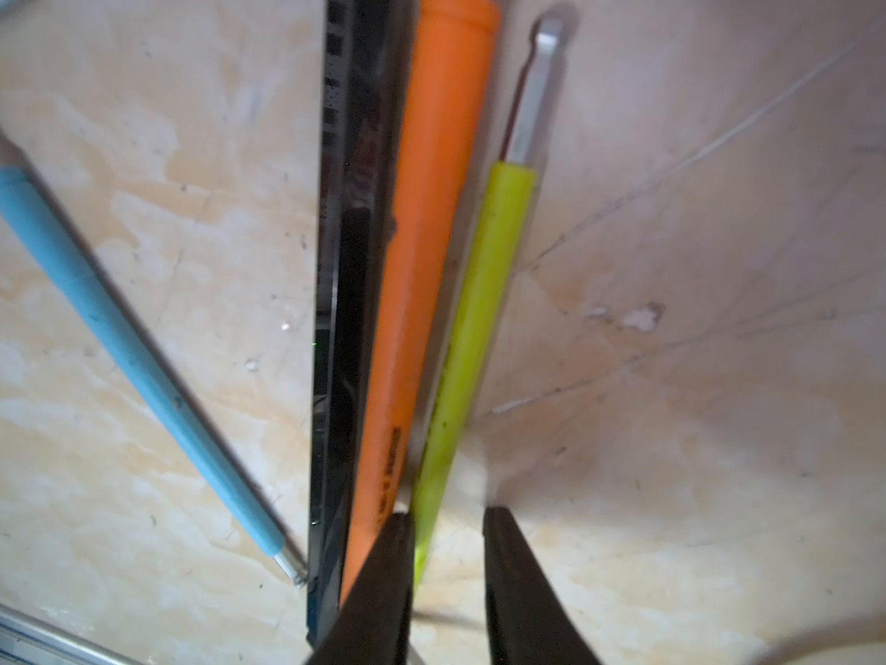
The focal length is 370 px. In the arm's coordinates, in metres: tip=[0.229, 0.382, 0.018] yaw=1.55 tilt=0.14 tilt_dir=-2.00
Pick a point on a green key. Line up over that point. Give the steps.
Green key: at (475, 323)
Going straight down, the gripper lands at: (446, 514)
Offset right in the image ≈ 0.006 m
Offset up in the image ≈ 0.057 m
Image right, in the arm's axes = (cos(yaw), sin(yaw)) = (cos(1.55), sin(1.55)) = (0.021, 1.000)
Image up, in the arm's axes = (-sin(yaw), cos(yaw)) = (-1.000, 0.021)
Move = offset right * image right + offset up * image up = 0.006 * (0.021, 1.000) + 0.057 * (-1.000, 0.021) = (-0.057, 0.007) m
New position = tip + move = (0.229, 0.382) + (-0.057, 0.007) = (0.172, 0.389) m
Distance to move = sqrt((-0.057)^2 + 0.007^2) = 0.057 m
Already lined up (within 0.02 m)? 0.057 >= 0.02, so no
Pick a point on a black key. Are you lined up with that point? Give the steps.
Black key: at (351, 287)
Going straight down, the gripper lands at: (446, 514)
Offset right in the image ≈ -0.017 m
Offset up in the image ≈ 0.063 m
Image right, in the arm's axes = (cos(yaw), sin(yaw)) = (cos(1.55), sin(1.55)) = (0.021, 1.000)
Image up, in the arm's axes = (-sin(yaw), cos(yaw)) = (-1.000, 0.021)
Move = offset right * image right + offset up * image up = -0.017 * (0.021, 1.000) + 0.063 * (-1.000, 0.021) = (-0.063, -0.016) m
New position = tip + move = (0.229, 0.382) + (-0.063, -0.016) = (0.166, 0.366) m
Distance to move = sqrt((-0.063)^2 + (-0.016)^2) = 0.065 m
Lined up (within 0.02 m)? 0.065 >= 0.02, so no
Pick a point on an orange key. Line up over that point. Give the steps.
Orange key: at (426, 230)
Going straight down, the gripper lands at: (446, 514)
Offset right in the image ≈ -0.003 m
Offset up in the image ≈ 0.074 m
Image right, in the arm's axes = (cos(yaw), sin(yaw)) = (cos(1.55), sin(1.55)) = (0.021, 1.000)
Image up, in the arm's axes = (-sin(yaw), cos(yaw)) = (-1.000, 0.021)
Move = offset right * image right + offset up * image up = -0.003 * (0.021, 1.000) + 0.074 * (-1.000, 0.021) = (-0.074, -0.001) m
New position = tip + move = (0.229, 0.382) + (-0.074, -0.001) = (0.155, 0.381) m
Distance to move = sqrt((-0.074)^2 + (-0.001)^2) = 0.074 m
Already lined up (within 0.02 m)? 0.074 >= 0.02, so no
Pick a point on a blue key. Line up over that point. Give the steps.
Blue key: at (98, 310)
Going straight down, the gripper lands at: (446, 514)
Offset right in the image ≈ -0.080 m
Offset up in the image ≈ 0.053 m
Image right, in the arm's axes = (cos(yaw), sin(yaw)) = (cos(1.55), sin(1.55)) = (0.021, 1.000)
Image up, in the arm's axes = (-sin(yaw), cos(yaw)) = (-1.000, 0.021)
Move = offset right * image right + offset up * image up = -0.080 * (0.021, 1.000) + 0.053 * (-1.000, 0.021) = (-0.055, -0.079) m
New position = tip + move = (0.229, 0.382) + (-0.055, -0.079) = (0.174, 0.303) m
Distance to move = sqrt((-0.055)^2 + (-0.079)^2) = 0.096 m
Already lined up (within 0.02 m)? 0.096 >= 0.02, so no
